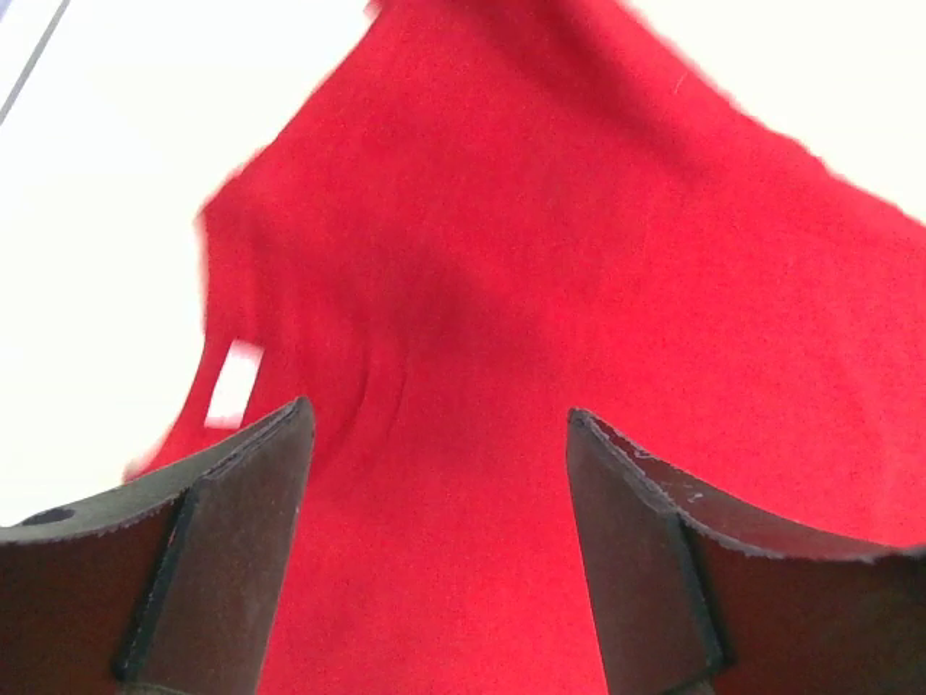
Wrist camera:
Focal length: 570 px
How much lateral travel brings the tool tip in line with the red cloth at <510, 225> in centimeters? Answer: 2.8 centimetres to the right.
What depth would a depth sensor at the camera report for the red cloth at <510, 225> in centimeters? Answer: 28.4 centimetres.
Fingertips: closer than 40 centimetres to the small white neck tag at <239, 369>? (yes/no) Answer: Yes.
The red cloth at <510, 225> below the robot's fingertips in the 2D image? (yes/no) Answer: No.
